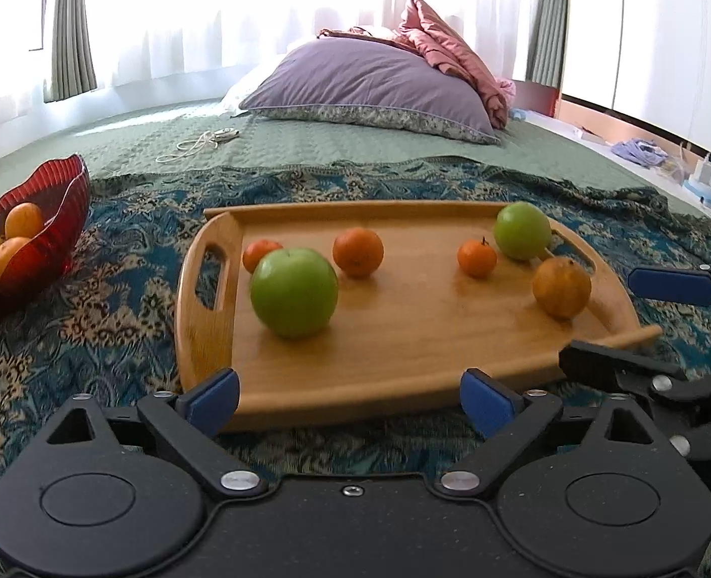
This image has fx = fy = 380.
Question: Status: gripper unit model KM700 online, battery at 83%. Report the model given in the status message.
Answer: KM700

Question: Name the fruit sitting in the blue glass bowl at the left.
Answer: The bowl is red; it holds orange-coloured fruit.

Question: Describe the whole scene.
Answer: A wooden serving tray with green and orange fruits rests on a dark patterned cloth, with black gripper parts with blue pads in the foreground. Behind it is a bed-like surface with a pale green cover, a purple pillow and a pink cloth. Bright light comes through sheer white curtains at the back.

Question: Is the point at (181, 363) less than 26 cm away from where the picture was taken? Yes or no?
Answer: Yes

Question: How far into the scene is the purple pillow @ (369, 90), counting from the camera (centimeters)? Tell me briefly.
Answer: 83.3 cm or so.

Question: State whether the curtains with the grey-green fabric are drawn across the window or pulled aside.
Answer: Pulled aside.

